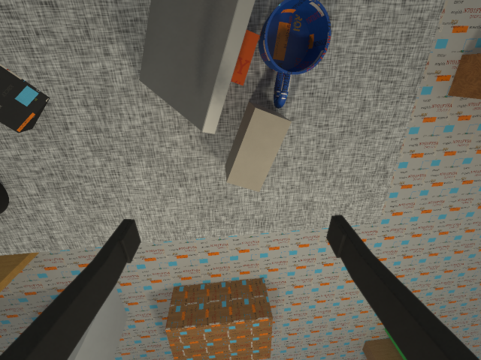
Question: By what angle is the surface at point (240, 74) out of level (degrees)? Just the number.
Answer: 0

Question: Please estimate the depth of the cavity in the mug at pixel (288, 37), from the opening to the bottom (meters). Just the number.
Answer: 0.05

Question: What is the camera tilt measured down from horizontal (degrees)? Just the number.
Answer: 63

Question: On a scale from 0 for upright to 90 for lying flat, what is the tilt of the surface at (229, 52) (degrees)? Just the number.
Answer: 60

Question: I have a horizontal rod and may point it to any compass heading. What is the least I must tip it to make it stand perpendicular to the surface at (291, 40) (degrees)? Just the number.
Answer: 90

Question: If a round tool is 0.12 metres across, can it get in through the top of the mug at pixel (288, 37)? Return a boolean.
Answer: false

